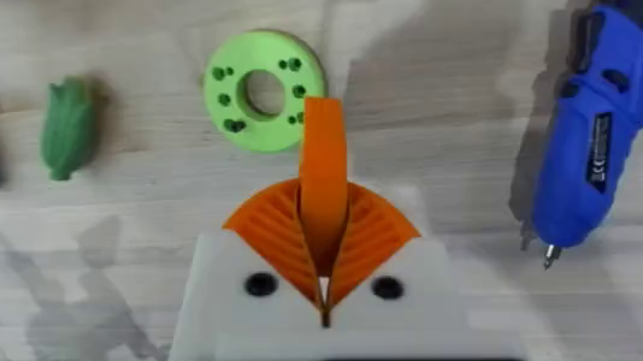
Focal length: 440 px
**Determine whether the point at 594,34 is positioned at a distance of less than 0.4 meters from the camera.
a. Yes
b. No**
a

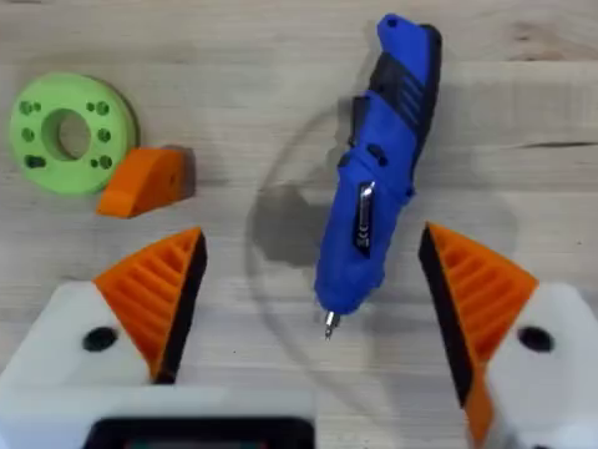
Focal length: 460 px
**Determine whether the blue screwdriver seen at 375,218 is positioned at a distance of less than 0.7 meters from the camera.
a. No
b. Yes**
b

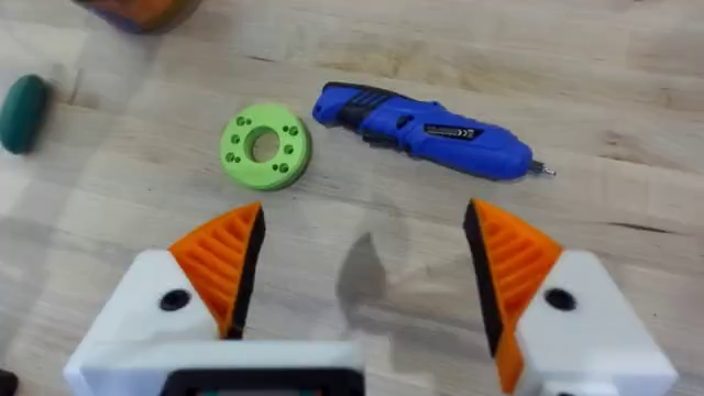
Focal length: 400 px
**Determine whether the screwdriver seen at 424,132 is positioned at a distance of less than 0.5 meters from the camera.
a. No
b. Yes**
b

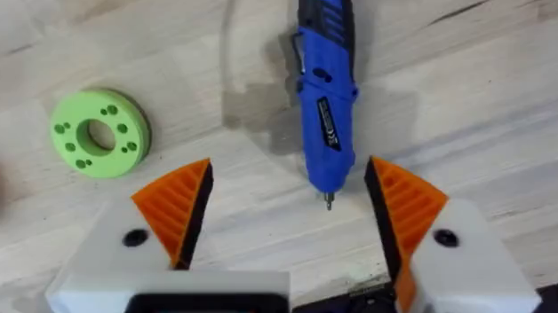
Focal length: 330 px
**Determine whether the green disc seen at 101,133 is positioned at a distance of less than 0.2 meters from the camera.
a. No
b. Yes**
a

